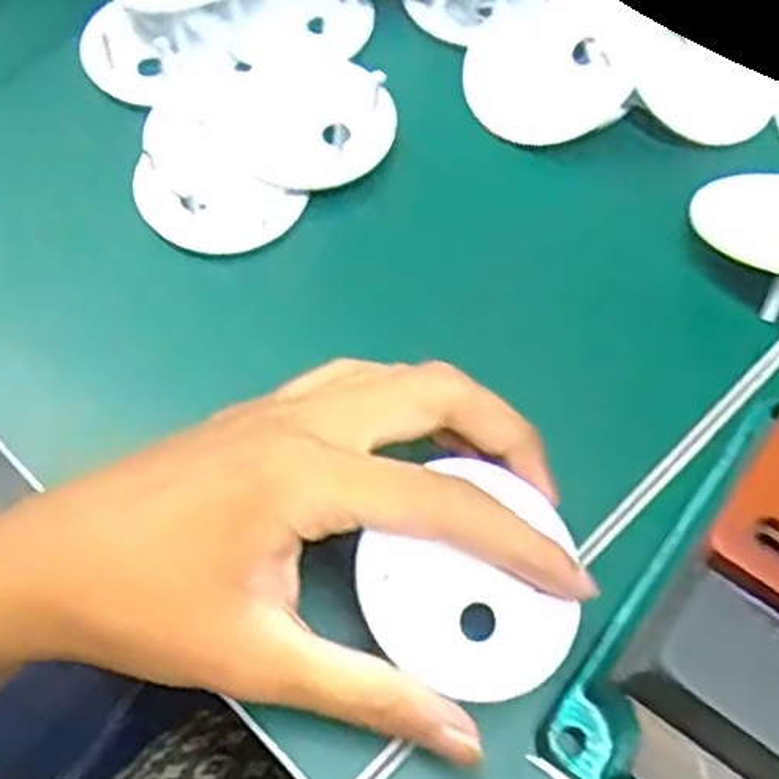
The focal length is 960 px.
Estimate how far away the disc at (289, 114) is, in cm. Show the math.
Endpoints: (206, 115), (398, 116)
Physical size ≈ 7.1 cm
Size in the image = √((398 - 206)² + (116 - 115)²) = 192 px
Distance = focal length × physical size / size in the image = 960 × 7.1 / 192 = 35.5 cm
